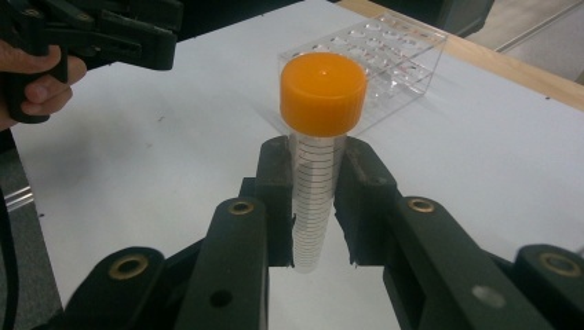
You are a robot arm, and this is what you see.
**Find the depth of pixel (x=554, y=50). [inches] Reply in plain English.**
The z-distance from the camera to pixel (x=554, y=50) is 70.7 inches.

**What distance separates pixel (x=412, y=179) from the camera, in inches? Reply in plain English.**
The scene depth at pixel (x=412, y=179) is 10.7 inches.

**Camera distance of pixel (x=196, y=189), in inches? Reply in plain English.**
The picture puts pixel (x=196, y=189) at a depth of 10.5 inches.

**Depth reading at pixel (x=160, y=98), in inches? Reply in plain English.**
Along the camera's viewing axis, pixel (x=160, y=98) is 13.8 inches out.

